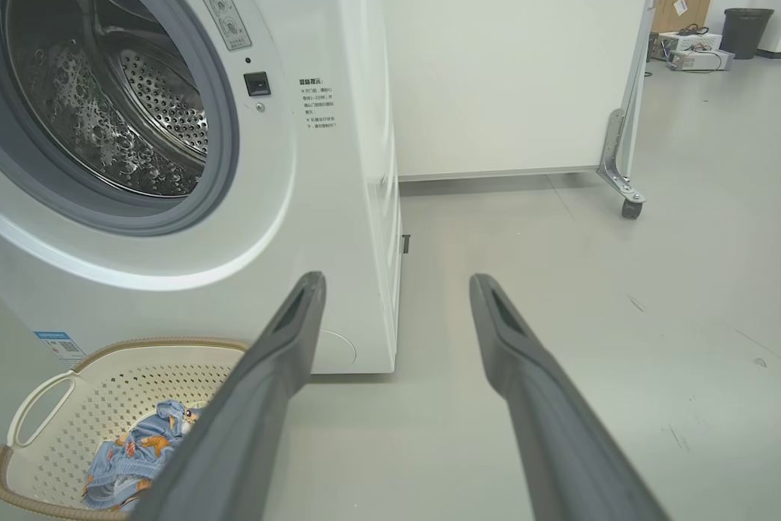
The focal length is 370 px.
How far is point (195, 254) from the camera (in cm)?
46.2
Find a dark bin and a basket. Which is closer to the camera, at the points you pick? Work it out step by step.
Dark bin: at (746, 21), depth ≈ 208.3 cm
Basket: at (140, 373), depth ≈ 53.7 cm
Depths: 53.7 < 208.3
Closer to the camera: basket
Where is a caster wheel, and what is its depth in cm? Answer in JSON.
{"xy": [632, 207], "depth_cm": 87.1}
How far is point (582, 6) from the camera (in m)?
0.78
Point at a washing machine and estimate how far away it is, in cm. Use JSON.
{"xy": [147, 119], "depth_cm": 68.7}
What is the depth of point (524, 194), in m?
1.03
